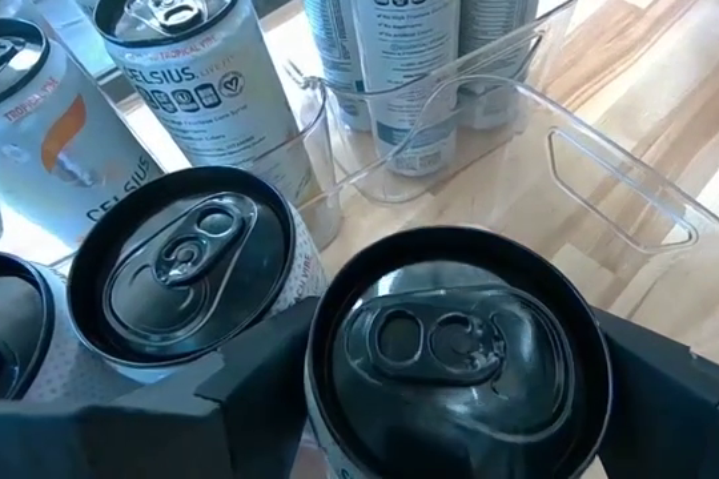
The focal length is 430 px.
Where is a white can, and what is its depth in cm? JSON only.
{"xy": [185, 44], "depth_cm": 14.8}
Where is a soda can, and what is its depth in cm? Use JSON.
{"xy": [342, 68], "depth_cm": 26.7}
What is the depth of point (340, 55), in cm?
26.2
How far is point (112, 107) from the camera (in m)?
0.171
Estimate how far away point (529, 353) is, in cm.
7.8
